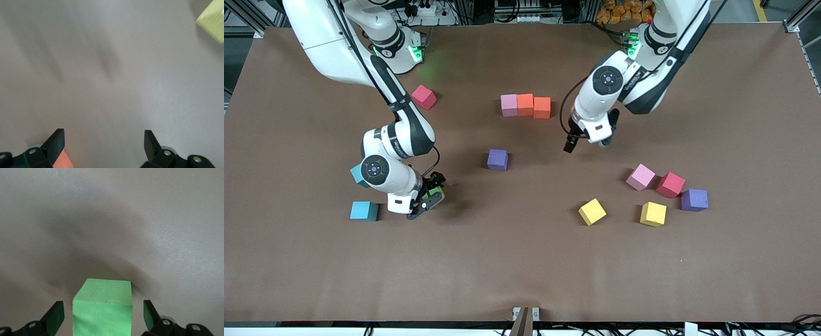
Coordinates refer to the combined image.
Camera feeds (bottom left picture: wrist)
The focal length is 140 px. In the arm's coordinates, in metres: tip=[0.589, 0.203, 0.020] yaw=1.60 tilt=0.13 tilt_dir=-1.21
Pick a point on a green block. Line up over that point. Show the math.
Green block: at (103, 308)
Going straight down, the gripper lands at: (103, 301)
Error right in the picture ~ 0.006 m
Error up in the picture ~ 0.013 m (as if seen from straight overhead; perspective puts the point's pixel below the landing spot)
Picture right, in the arm's axes = (cos(yaw), sin(yaw)) = (cos(1.60), sin(1.60)) = (-0.029, 1.000)
Picture up, in the arm's axes = (-sin(yaw), cos(yaw)) = (-1.000, -0.029)
Move = error right * picture right + error up * picture up = 0.006 * (-0.029, 1.000) + 0.013 * (-1.000, -0.029) = (-0.013, 0.006) m
Target = tip + move = (0.589, 0.203) + (-0.013, 0.006) = (0.576, 0.209) m
Distance to move = sqrt((-0.013)**2 + 0.006**2) = 0.014 m
Lined up to begin with (within 0.02 m)? 0.014 < 0.02, so yes
